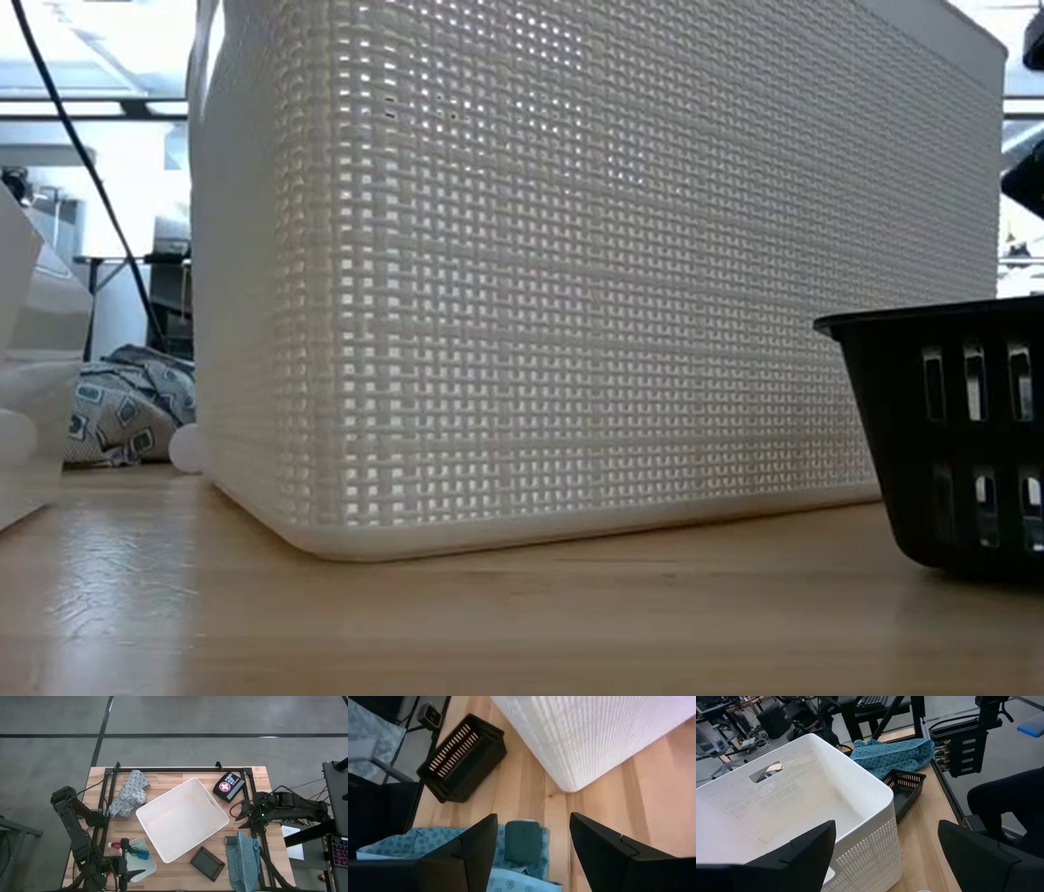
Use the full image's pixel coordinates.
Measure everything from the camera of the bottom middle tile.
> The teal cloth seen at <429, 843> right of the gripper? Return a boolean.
False
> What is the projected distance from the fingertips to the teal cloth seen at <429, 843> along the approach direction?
About 163 millimetres, forward only.
